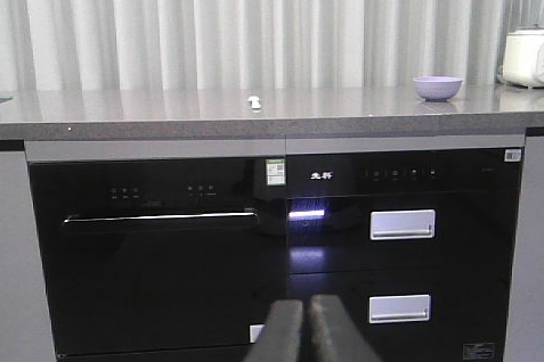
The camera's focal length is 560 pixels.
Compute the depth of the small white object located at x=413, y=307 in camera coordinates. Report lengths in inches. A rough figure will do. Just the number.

59

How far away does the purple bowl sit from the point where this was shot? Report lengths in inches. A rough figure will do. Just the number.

59

